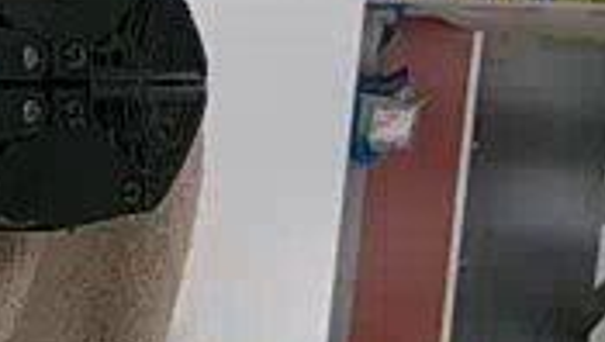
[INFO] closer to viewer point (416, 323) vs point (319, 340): point (319, 340)
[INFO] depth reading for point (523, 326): 435 centimetres
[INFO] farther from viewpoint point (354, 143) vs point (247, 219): point (354, 143)
